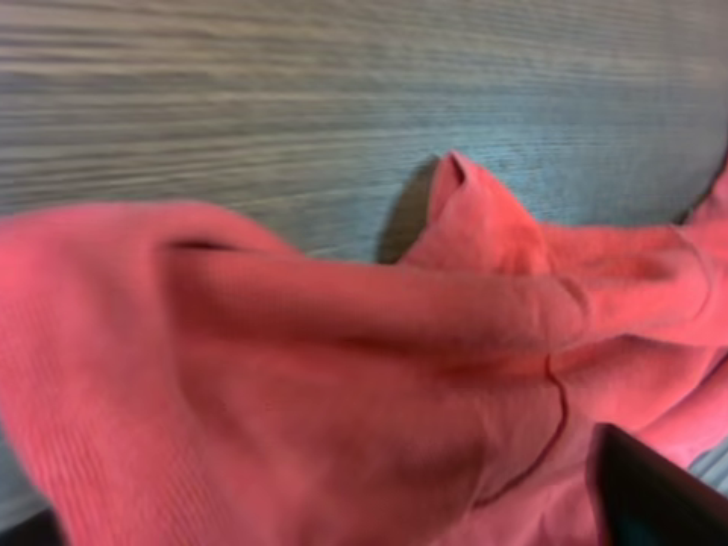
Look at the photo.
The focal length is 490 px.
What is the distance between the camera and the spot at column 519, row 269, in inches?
~5.8 inches
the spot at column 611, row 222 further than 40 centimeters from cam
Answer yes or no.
No
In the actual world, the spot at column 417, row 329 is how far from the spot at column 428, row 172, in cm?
~5.2 centimeters
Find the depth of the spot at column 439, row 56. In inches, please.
~6.1 inches
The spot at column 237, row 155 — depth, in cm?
~12.1 centimeters
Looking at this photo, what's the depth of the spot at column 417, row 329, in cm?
~12.0 centimeters
